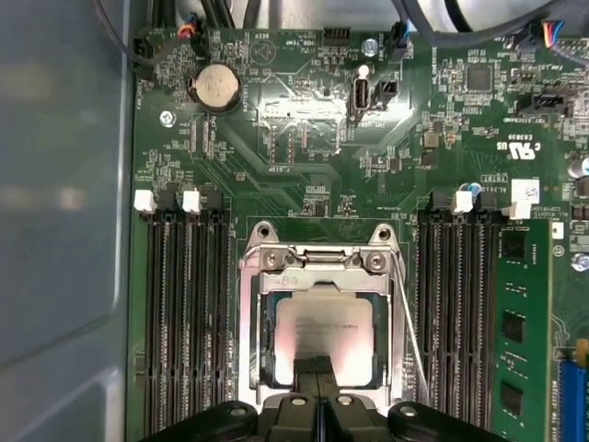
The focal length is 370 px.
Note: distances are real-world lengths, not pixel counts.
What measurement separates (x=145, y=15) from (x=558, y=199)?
0.716 feet

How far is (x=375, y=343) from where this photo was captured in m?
0.17

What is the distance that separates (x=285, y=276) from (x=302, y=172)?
4.8cm

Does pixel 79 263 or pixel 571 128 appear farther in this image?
pixel 571 128

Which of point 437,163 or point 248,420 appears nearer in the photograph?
point 248,420

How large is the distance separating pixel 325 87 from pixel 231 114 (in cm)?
4.6

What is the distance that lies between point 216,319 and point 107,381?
0.05 m

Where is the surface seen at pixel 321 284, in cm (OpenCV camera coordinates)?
(1.3, 2.6, 16.3)

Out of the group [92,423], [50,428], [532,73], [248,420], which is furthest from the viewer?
[532,73]

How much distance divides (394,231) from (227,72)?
0.11 m

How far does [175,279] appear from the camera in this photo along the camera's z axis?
16.7 centimetres

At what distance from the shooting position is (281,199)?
6.70 inches

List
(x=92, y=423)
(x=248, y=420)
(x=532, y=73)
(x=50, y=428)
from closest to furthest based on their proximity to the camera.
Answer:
(x=248, y=420), (x=50, y=428), (x=92, y=423), (x=532, y=73)

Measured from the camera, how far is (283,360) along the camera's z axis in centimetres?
16.1

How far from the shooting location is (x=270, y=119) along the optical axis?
17.1 cm

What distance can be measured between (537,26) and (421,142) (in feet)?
0.22

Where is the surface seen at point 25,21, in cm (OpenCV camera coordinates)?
(-7.9, -6.0, 10.7)

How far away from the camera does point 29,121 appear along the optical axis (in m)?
0.11

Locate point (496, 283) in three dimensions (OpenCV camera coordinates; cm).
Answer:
(9.1, 2.6, 16.1)

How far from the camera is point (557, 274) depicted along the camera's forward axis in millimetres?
169

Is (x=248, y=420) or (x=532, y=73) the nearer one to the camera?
(x=248, y=420)

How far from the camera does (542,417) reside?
0.14 m

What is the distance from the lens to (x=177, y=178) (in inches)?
6.72
